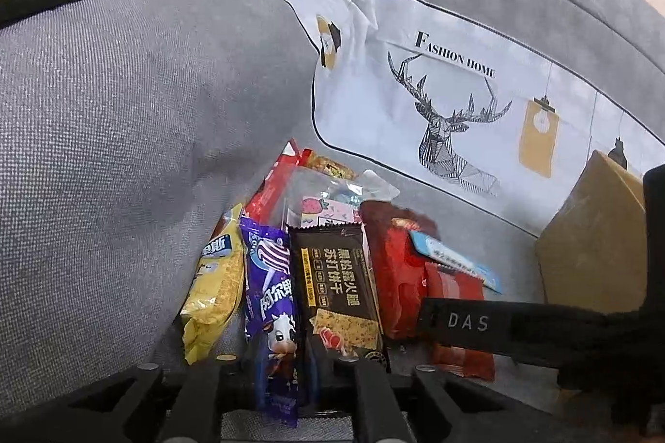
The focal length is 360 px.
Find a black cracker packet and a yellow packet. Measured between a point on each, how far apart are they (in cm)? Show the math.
Black cracker packet: pixel (340, 290), depth ≈ 20.8 cm
Yellow packet: pixel (214, 290), depth ≈ 19.7 cm
Difference across the image ≈ 7.1 cm
Depth difference = 20.8 - 19.7 = 1.1 cm
Distance = √(difference across the image² + depth difference²) = √(7.1² + 1.1²) = 7.2 cm
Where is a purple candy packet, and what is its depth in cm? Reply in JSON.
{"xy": [272, 300], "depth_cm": 19.4}
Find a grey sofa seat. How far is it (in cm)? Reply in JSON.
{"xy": [468, 218], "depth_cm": 33.7}
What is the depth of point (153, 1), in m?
0.139
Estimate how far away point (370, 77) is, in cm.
44.2
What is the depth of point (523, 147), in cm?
41.2
